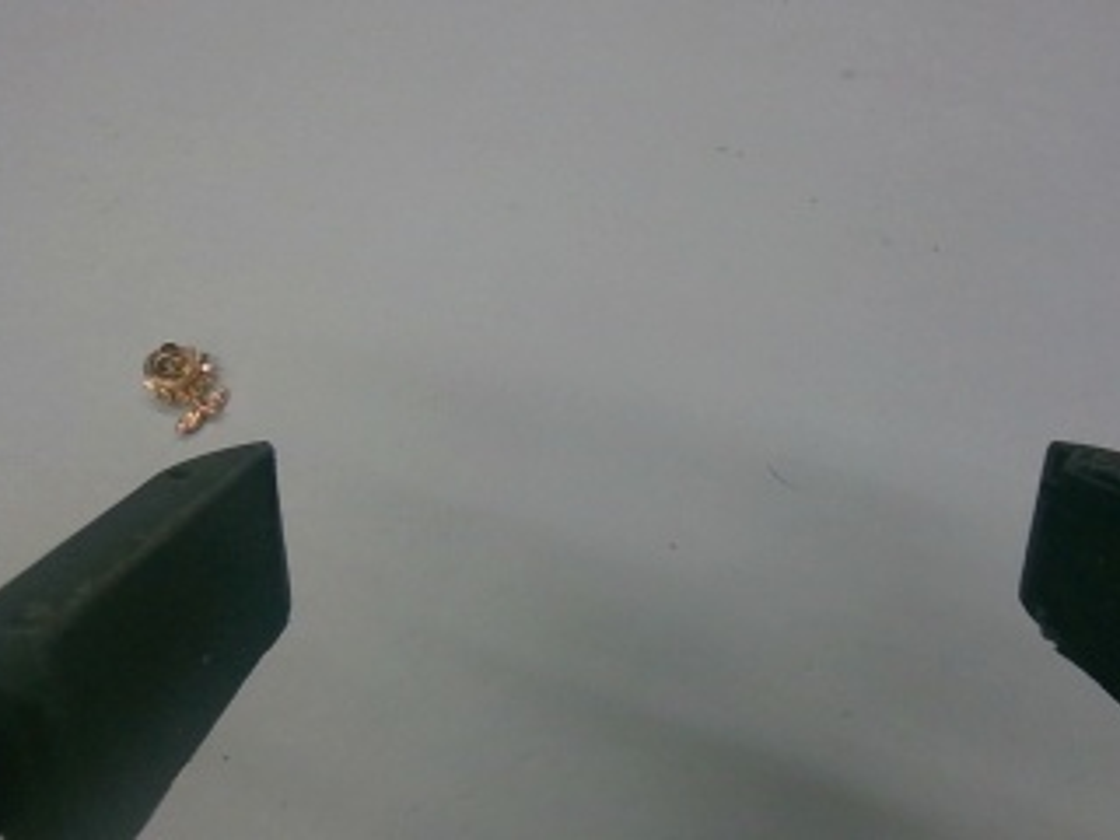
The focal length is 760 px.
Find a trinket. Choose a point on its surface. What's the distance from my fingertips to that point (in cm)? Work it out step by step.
Where the fingertips would meet: pixel (640, 463), depth ≈ 11.2 cm
Trinket: pixel (183, 383), depth ≈ 17.3 cm
Ahead = object depth - fingertip depth = 17.3 - 11.2 = 6.1 cm
Right of the fingertips ≈ -9.9 cm
Down from the fingertips ≈ -1.5 cm
Total distance = sqrt(ahead^2 + right^2 + down^2) = sqrt(6.1^2 + (-9.9)^2 + (-1.5)^2) = 11.7 cm
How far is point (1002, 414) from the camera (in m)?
0.16
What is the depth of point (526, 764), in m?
0.13
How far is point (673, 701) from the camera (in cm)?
13.5
